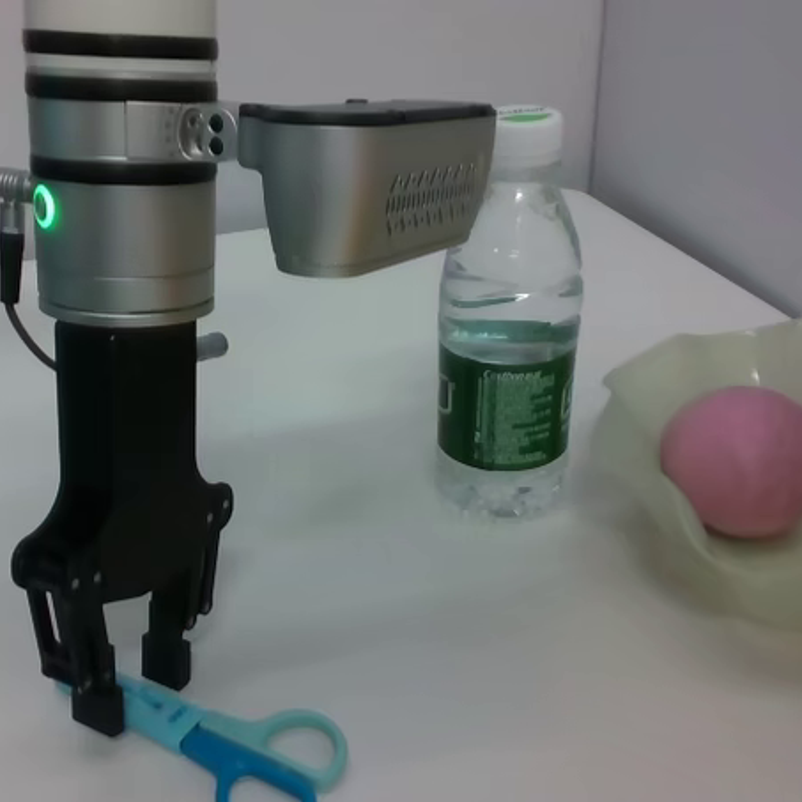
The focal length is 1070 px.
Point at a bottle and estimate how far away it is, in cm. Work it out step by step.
Pixel: (507, 339)
Endpoints: (495, 516), (524, 110)
Span in pixels = √((524 − 495)² + (516 − 110)²) = 407 px
Real span ≈ 18.1 cm
Distance = focal length × real span / span in pixels = 1070 × 18.1 / 407 = 47.6 cm
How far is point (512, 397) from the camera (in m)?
0.463
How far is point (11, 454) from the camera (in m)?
0.578
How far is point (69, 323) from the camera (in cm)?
33.3
